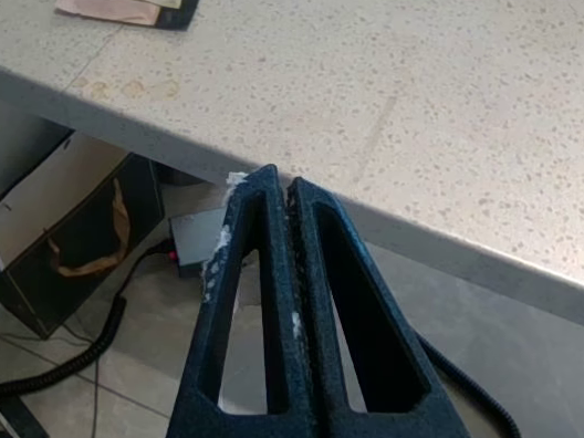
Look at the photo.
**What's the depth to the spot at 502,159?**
The spot at 502,159 sits about 42.8 cm away.

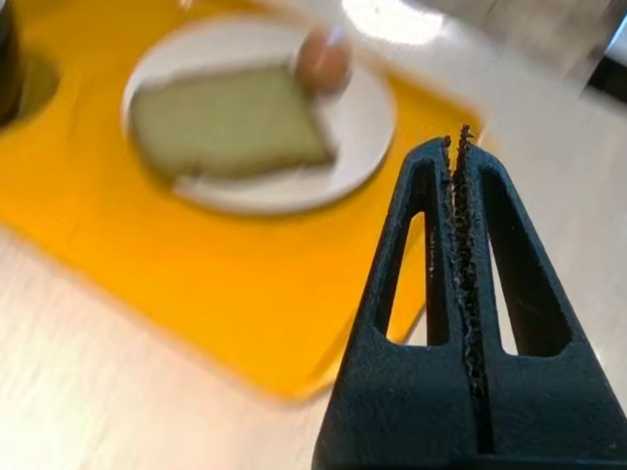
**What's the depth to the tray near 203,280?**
The tray near 203,280 sits about 42.1 cm away.

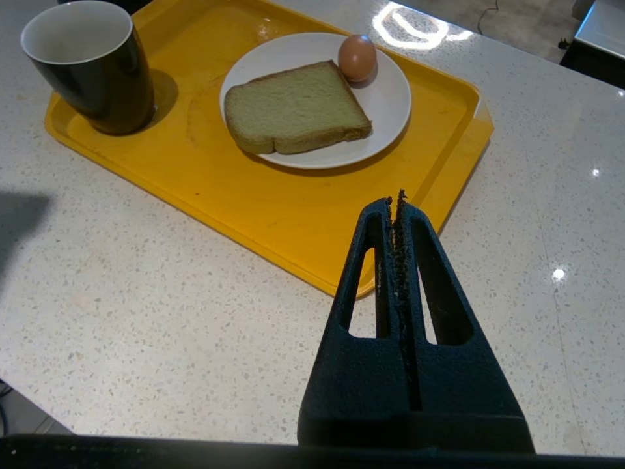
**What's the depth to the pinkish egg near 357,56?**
The pinkish egg near 357,56 sits about 44.6 cm away.

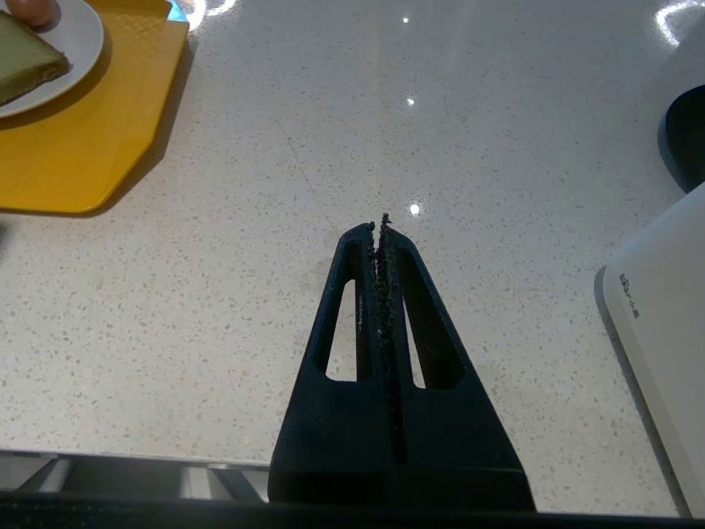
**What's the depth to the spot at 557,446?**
The spot at 557,446 sits about 34.2 cm away.

